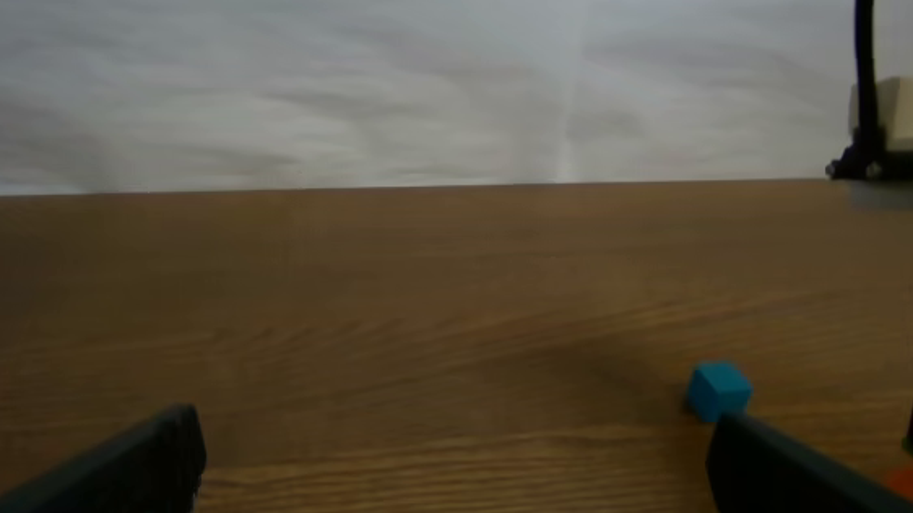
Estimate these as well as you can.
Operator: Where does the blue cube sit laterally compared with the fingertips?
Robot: Should be 159 mm right.
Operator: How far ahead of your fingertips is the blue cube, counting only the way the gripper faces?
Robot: Something like 198 mm.
